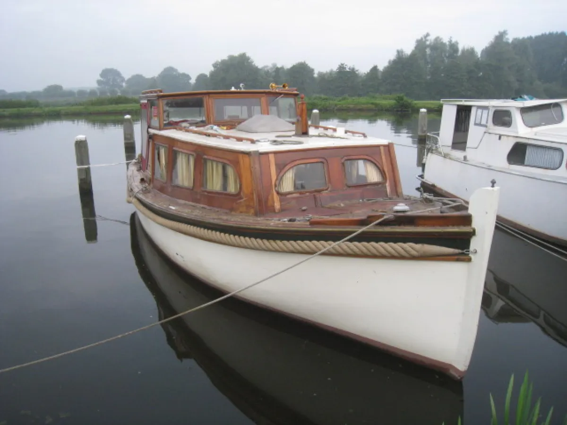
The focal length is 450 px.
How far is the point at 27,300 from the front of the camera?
25.3ft

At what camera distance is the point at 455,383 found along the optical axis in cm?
529

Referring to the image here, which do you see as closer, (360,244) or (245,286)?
(360,244)

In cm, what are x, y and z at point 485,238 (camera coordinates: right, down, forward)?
(202, 26, 452)

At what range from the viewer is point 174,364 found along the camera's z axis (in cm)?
586

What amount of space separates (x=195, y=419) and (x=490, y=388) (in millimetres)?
3396

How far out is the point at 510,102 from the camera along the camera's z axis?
37.7 feet

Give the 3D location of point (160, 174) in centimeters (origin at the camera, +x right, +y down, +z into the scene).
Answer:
(-236, -73, 873)

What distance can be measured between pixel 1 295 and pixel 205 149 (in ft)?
14.8

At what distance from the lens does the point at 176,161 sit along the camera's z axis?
26.2ft

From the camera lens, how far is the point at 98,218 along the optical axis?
1272 centimetres

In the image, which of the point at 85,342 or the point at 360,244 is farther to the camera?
the point at 85,342

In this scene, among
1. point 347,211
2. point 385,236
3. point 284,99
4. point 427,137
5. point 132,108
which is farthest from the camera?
point 132,108

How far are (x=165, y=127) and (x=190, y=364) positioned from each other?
5107 millimetres

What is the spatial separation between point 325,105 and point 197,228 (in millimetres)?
47931

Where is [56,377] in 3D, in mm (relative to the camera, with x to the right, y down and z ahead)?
(-2795, 2037, 5594)

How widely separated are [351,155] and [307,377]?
325 centimetres

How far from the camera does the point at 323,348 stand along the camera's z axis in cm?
597

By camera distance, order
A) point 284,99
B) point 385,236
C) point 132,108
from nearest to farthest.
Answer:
point 385,236 < point 284,99 < point 132,108

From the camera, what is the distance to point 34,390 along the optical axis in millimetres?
5336

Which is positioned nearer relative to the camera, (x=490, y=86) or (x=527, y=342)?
(x=527, y=342)

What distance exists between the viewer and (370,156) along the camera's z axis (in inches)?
275

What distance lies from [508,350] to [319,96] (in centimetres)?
5656
